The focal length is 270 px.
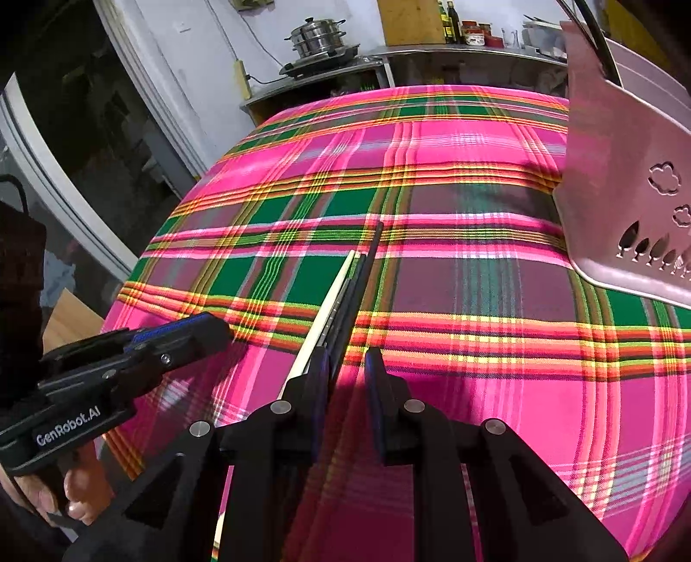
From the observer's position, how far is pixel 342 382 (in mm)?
126

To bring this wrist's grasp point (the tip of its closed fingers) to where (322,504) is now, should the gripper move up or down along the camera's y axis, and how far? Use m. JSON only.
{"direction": "down", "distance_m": 0.061}

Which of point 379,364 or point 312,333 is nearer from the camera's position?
point 379,364

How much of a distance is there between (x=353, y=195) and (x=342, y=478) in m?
0.197

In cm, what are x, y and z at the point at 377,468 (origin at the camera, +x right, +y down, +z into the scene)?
(1.5, 7.8, 9.7)

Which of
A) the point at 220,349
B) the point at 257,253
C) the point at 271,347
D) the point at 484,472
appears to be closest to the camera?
the point at 484,472

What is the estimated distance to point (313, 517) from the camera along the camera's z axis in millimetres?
89

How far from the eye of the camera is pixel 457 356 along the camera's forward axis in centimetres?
11.5

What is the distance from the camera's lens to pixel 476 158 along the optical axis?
0.193 m

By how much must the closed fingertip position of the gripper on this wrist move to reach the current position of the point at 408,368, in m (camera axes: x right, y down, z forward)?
(0.029, 0.000, -0.010)

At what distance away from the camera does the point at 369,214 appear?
18.9 centimetres

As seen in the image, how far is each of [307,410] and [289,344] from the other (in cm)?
7.1

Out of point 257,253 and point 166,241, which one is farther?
point 166,241

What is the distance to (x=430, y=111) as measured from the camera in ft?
0.906

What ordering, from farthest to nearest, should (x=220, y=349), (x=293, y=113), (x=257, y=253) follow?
(x=293, y=113), (x=257, y=253), (x=220, y=349)

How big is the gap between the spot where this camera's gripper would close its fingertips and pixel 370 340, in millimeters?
17

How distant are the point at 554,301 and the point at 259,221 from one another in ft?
0.773

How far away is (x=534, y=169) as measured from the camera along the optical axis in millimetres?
167

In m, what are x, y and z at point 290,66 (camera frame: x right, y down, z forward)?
(-0.253, -1.047, 0.894)

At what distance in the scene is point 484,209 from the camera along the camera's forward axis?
0.159 meters

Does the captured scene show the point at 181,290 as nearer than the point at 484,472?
No

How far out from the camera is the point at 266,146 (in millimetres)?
358

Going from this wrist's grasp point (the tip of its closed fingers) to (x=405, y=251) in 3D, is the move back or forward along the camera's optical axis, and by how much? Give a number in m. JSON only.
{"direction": "forward", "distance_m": 0.030}

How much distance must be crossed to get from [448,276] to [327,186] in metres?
0.145

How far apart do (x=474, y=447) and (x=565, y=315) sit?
3.67 inches

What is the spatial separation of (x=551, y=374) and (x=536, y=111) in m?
0.372

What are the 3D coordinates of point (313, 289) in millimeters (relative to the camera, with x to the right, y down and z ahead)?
(-19, -1, 164)
